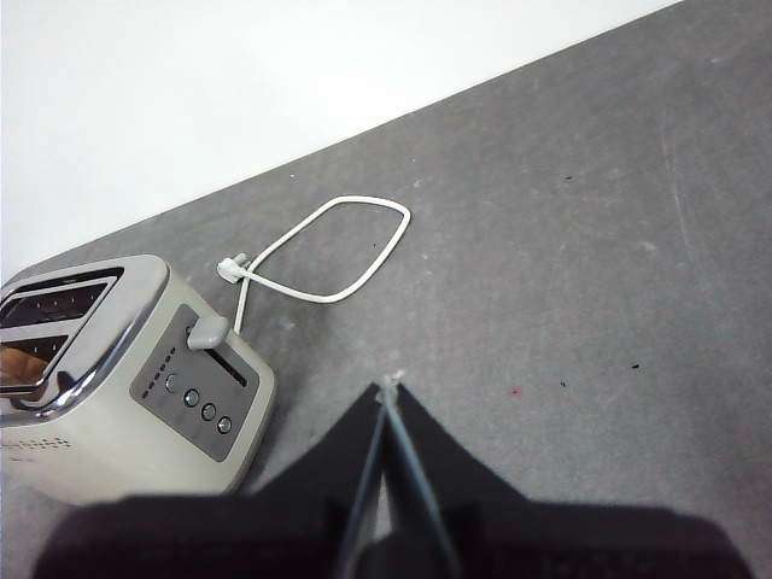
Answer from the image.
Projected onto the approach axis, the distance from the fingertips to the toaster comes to 20.5 cm.
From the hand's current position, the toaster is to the left.
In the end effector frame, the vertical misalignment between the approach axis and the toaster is 13.0 cm down.
